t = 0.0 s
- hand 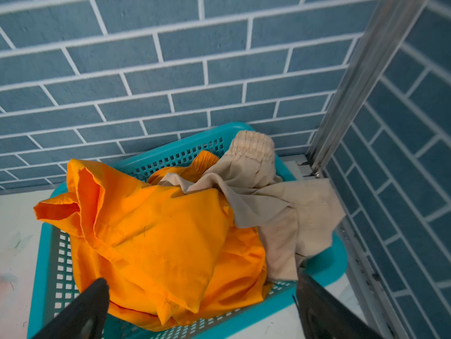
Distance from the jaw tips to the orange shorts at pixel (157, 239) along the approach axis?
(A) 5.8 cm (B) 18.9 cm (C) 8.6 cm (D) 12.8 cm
C
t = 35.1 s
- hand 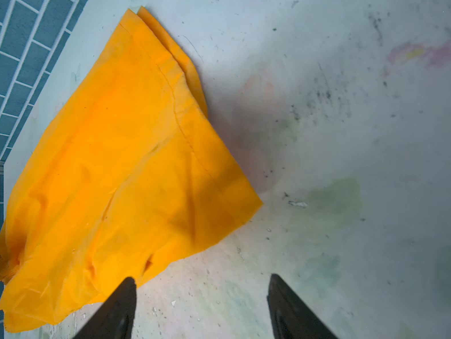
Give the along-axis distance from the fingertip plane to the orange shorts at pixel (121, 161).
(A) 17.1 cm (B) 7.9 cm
A
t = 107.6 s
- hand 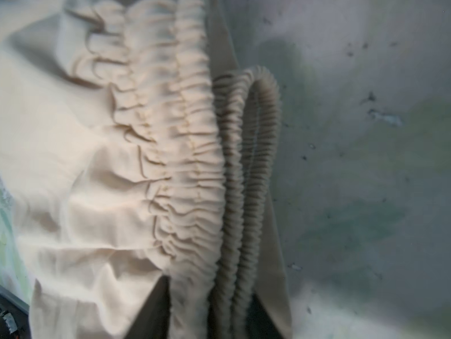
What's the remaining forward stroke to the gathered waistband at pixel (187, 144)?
0.5 cm
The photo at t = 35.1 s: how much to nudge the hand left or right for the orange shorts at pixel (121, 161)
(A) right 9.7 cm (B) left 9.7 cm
B
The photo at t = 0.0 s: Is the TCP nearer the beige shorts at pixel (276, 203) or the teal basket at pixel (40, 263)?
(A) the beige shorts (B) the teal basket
A
